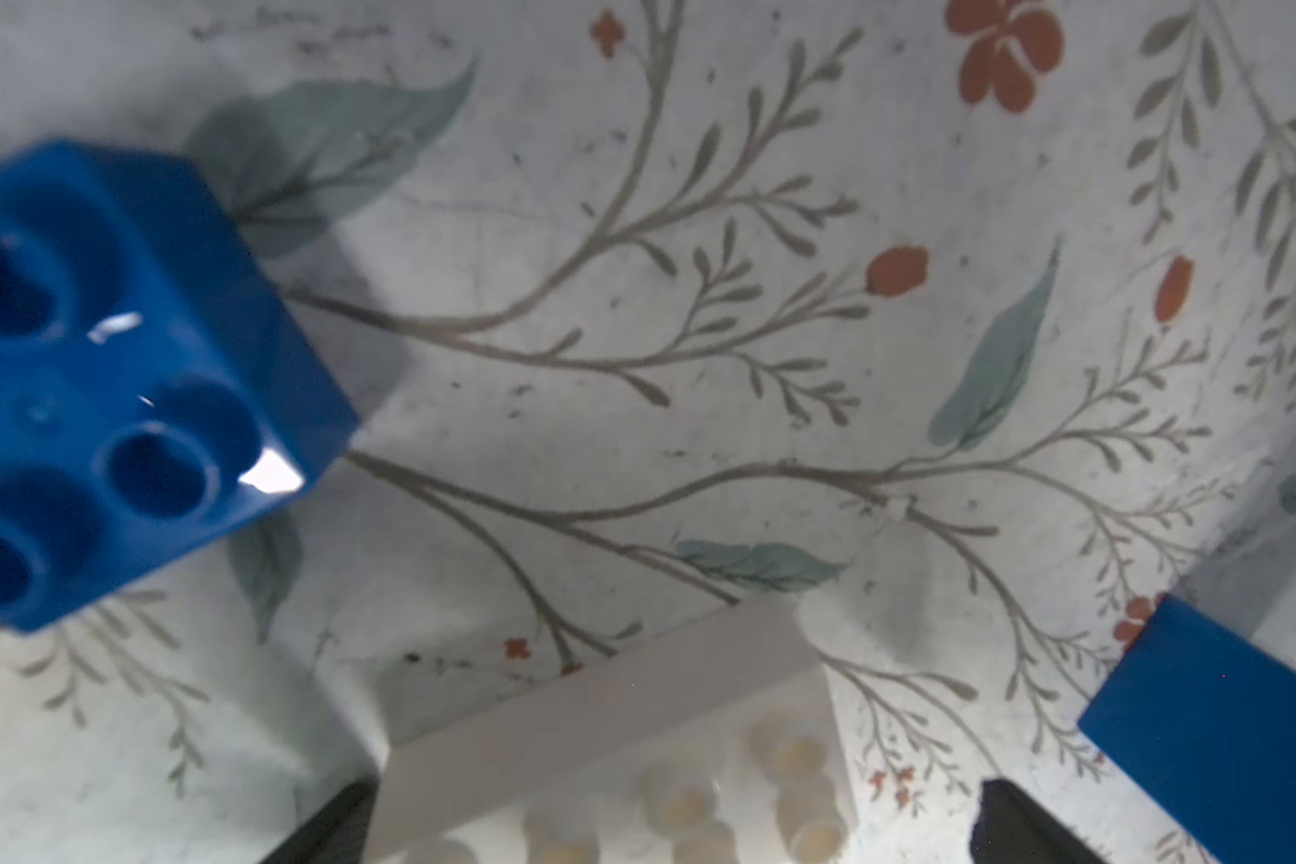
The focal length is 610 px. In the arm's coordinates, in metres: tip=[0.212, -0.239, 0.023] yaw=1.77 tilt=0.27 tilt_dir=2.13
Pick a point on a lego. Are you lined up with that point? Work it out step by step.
Lego: at (71, 398)
Where the gripper would land: (674, 810)
Offset right in the picture ≈ -0.056 m
Offset up in the picture ≈ 0.068 m
Picture right, in the arm's axes = (cos(yaw), sin(yaw)) = (cos(1.77), sin(1.77)) = (-0.198, 0.980)
Picture up, in the arm's axes = (-sin(yaw), cos(yaw)) = (-0.980, -0.198)
Move = offset right × picture right + offset up × picture up = -0.056 × (-0.198, 0.980) + 0.068 × (-0.980, -0.198) = (-0.056, -0.068) m
New position = tip + move = (0.212, -0.239) + (-0.056, -0.068) = (0.156, -0.307) m
Length of the move = √((-0.056)² + (-0.068)²) = 0.088 m
Lined up (within 0.02 m)? 0.088 ≥ 0.02, so no
